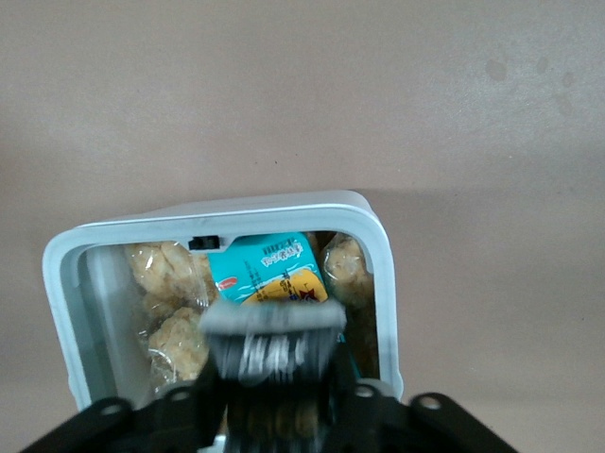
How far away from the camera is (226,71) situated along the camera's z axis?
0.249 metres

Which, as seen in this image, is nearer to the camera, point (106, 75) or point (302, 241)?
point (302, 241)

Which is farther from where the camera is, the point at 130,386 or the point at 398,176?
the point at 398,176

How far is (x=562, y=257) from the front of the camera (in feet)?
0.794

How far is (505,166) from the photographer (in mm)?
236

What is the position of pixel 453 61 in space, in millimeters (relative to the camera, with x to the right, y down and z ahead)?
(94, -105, 229)

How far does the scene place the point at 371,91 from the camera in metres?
0.239

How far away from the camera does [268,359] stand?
0.435 feet

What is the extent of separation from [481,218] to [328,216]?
15.6cm

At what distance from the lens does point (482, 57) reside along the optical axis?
226 mm

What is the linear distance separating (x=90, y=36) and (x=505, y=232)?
1.045ft

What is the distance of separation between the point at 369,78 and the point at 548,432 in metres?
0.285

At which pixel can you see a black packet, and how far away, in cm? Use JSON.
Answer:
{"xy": [271, 340], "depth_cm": 13.5}

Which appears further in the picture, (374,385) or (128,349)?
(128,349)

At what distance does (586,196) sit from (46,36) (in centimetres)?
38.6

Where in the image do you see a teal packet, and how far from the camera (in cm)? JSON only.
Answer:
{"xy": [273, 268], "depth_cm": 15.7}

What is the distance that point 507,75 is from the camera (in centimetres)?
22.6

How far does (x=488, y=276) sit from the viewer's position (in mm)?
251

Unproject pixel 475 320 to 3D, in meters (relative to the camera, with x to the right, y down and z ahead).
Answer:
(0.121, 0.066, 0.258)
